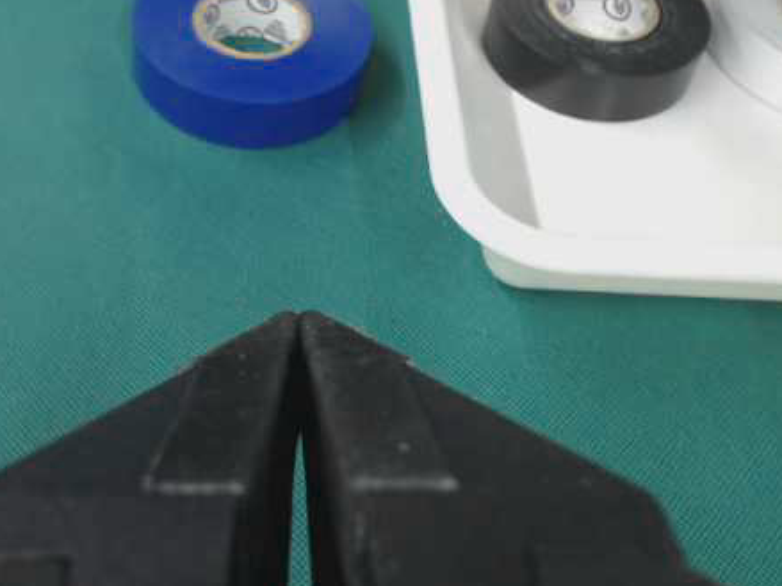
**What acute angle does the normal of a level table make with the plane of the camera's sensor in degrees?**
around 50 deg

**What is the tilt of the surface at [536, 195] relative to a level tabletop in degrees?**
around 1 deg

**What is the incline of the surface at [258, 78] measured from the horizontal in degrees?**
around 0 deg

